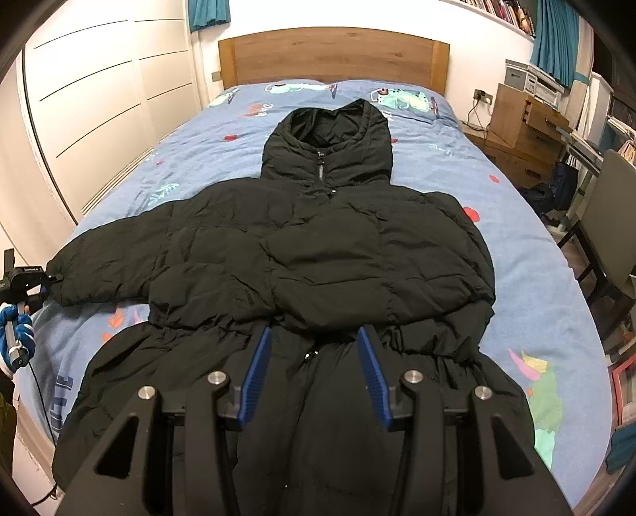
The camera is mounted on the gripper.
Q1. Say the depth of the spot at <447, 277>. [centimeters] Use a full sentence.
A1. The spot at <447, 277> appears at a camera distance of 23.9 cm.

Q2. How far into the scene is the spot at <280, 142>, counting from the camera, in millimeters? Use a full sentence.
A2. The camera sees the spot at <280, 142> at a depth of 471 mm.

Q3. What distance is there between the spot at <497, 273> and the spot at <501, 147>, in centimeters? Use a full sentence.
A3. The direct distance between the spot at <497, 273> and the spot at <501, 147> works out to 140.6 cm.

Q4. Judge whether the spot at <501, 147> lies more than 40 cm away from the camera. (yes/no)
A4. Yes

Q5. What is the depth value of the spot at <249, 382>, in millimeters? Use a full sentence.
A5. From the lens, the spot at <249, 382> is about 76 mm away.

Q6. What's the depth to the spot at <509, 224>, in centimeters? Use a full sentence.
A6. Along the camera's viewing axis, the spot at <509, 224> is 42.0 cm out.

